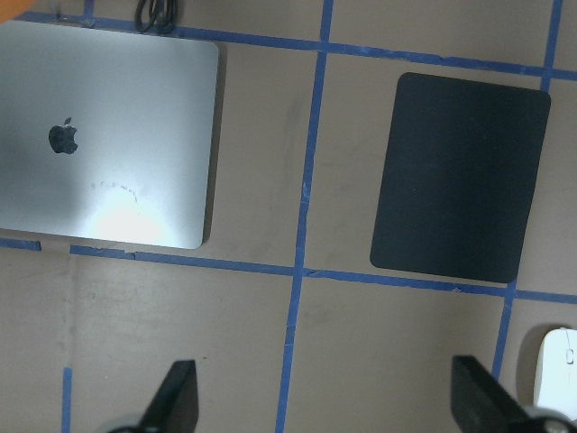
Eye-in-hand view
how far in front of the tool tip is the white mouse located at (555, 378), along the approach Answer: 29.5 cm
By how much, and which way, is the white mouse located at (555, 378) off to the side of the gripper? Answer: right: 28.6 cm
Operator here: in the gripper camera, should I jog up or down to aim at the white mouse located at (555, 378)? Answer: down
